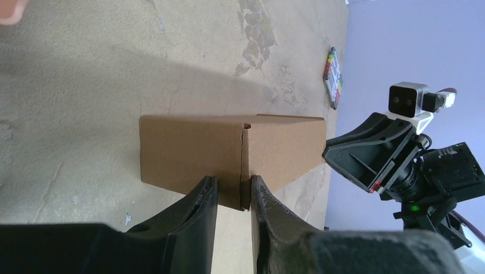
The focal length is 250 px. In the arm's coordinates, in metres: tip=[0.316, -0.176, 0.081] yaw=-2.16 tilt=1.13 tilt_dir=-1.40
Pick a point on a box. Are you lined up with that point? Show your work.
Box: pixel (231, 148)
Spot straight below the gripper: (233, 180)
Offset right in the picture ≈ -0.003 m
Offset up in the picture ≈ 0.021 m
Picture right, in the arm's axes = (cos(yaw), sin(yaw)) = (cos(-2.16), sin(-2.16)) = (-0.556, -0.831)
Picture up, in the arm's axes = (-sin(yaw), cos(yaw)) = (0.831, -0.556)
Move = offset right · picture right + offset up · picture up = -0.003 · (-0.556, -0.831) + 0.021 · (0.831, -0.556) = (0.019, -0.009) m
Target = tip + move = (0.316, -0.176) + (0.019, -0.009) = (0.335, -0.185) m
Distance to move = √(0.019² + (-0.009)²) = 0.021 m
Lined up (within 0.02 m)? 0.021 ≥ 0.02, so no
